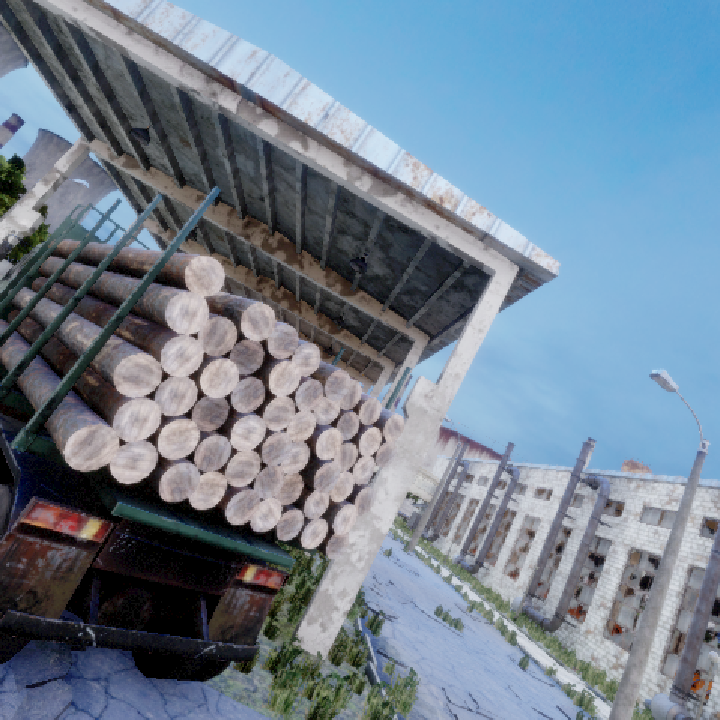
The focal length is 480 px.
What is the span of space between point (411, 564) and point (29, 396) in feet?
89.1

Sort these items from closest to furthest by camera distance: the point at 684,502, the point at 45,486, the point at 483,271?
the point at 45,486
the point at 483,271
the point at 684,502

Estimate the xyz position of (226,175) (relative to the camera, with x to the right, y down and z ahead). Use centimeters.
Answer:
(-400, -562, 1444)

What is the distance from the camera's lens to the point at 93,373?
4.45m

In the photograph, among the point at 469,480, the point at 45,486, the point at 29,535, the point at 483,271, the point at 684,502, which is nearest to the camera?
the point at 29,535

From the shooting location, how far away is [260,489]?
465cm

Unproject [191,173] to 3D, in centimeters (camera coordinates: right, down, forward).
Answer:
(-537, -605, 1547)

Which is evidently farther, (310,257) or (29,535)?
(310,257)

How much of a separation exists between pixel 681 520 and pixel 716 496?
13090mm

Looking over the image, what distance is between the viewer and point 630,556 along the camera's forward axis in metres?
28.0

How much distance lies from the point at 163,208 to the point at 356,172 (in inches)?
523

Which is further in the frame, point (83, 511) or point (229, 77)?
point (229, 77)

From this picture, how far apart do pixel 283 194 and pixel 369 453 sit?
34.2 feet

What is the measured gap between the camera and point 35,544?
12.9ft

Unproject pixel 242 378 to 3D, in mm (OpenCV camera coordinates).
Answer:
(-1023, 141, 4362)

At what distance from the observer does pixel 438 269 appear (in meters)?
12.1

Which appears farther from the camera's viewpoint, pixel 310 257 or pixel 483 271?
pixel 310 257

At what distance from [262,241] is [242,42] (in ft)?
24.5

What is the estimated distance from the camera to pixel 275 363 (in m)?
4.42

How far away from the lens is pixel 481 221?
9.36 meters

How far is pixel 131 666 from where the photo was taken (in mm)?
5335

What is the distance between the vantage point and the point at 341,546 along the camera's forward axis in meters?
5.53

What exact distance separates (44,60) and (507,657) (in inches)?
905
